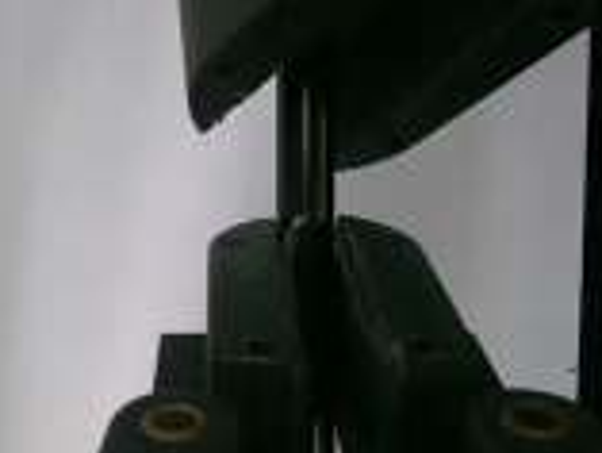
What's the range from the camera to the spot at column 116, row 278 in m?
About 0.185 m.
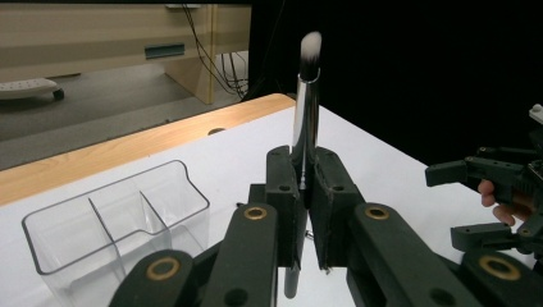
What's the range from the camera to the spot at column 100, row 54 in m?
About 1.249 m.
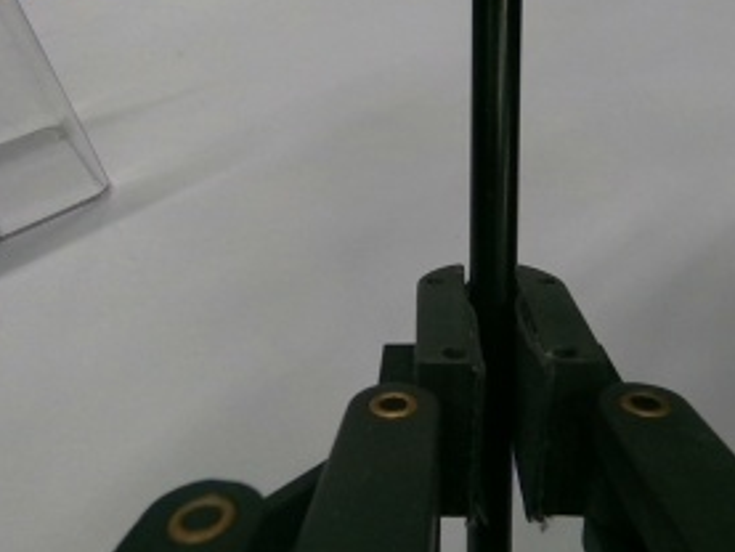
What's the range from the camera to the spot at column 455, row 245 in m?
About 0.213 m.
